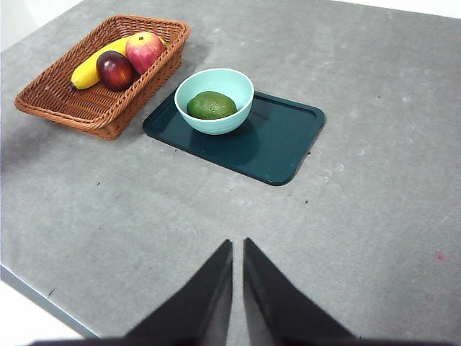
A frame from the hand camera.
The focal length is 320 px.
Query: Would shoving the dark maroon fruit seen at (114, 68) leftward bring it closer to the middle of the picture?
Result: no
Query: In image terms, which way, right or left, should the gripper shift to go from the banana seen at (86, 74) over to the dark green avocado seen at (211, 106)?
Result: right
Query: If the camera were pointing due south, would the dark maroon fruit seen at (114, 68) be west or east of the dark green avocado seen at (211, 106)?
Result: east
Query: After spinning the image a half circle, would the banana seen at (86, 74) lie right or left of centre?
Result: right
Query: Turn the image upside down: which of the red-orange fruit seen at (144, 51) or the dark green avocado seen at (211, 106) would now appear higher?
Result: the dark green avocado
